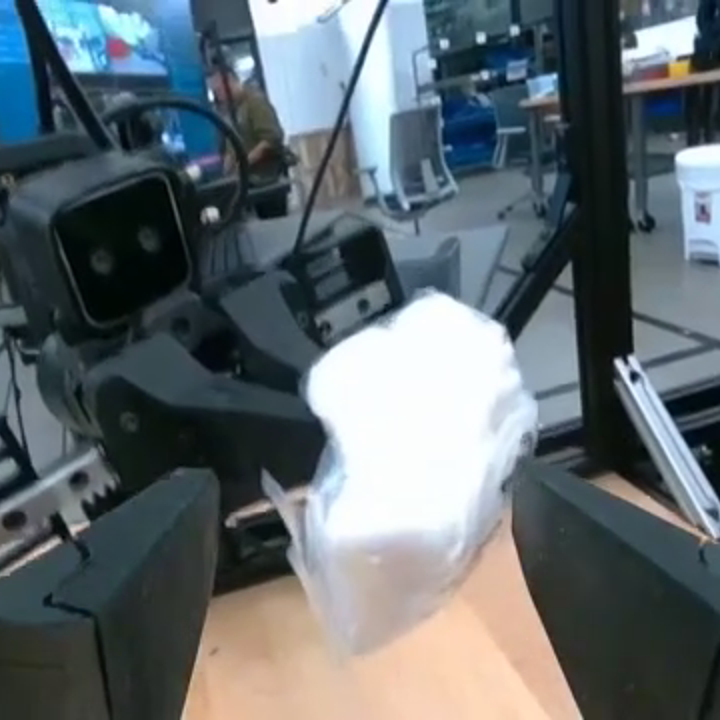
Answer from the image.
The TCP must translate sideways to align with the bag located at (419, 459), by 1.1 cm to the right.
